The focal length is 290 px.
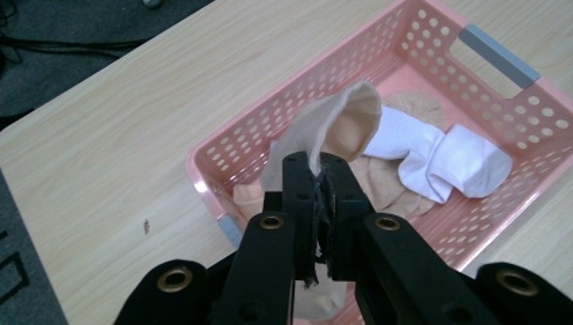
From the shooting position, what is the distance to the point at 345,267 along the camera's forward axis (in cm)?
8.3

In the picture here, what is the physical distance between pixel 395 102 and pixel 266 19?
206 millimetres

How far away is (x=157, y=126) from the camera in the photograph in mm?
358

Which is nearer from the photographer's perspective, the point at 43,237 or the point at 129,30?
the point at 43,237

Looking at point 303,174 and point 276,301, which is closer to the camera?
point 276,301

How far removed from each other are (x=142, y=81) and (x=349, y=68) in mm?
262

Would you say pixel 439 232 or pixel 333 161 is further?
pixel 439 232

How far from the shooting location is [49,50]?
3.927ft

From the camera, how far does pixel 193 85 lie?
37.3cm

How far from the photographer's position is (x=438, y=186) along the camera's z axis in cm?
30.0

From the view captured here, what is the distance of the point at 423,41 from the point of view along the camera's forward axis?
1.065ft

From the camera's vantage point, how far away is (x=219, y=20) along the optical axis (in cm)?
40.3

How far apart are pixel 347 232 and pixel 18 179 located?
0.429 metres

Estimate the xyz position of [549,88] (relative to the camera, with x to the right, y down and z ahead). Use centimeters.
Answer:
(23.1, -6.5, 25.6)

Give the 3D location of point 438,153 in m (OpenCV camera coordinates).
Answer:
(0.161, -0.010, 0.310)

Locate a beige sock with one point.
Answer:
(338, 125)

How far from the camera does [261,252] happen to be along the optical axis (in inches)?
2.45

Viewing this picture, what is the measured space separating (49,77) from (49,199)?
1.122 m
